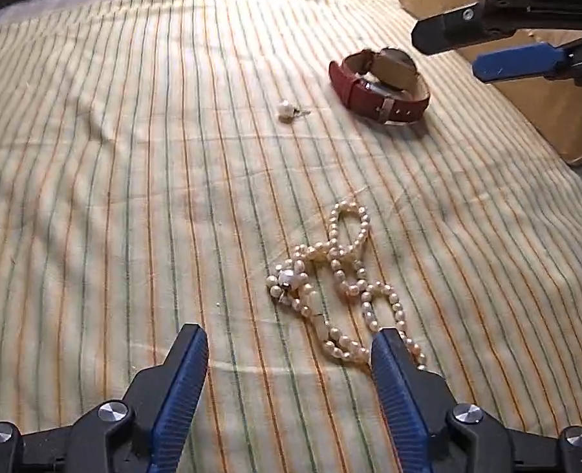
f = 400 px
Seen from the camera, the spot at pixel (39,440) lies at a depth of 6.2 centimeters.
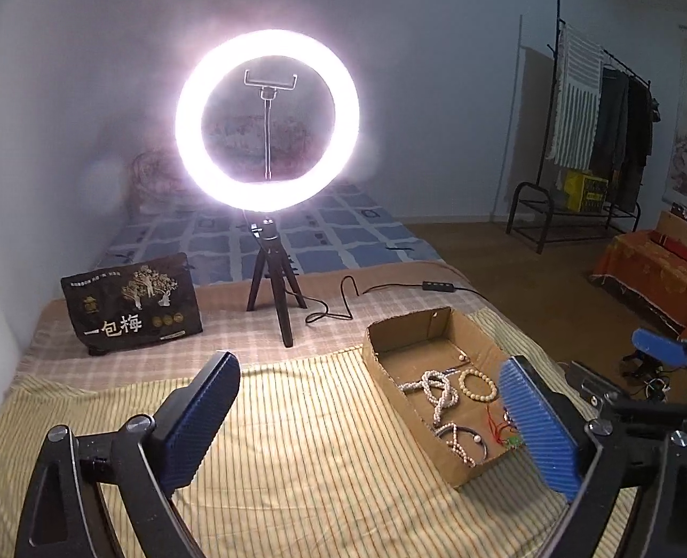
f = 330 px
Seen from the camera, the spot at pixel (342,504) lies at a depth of 29.4 centimeters.
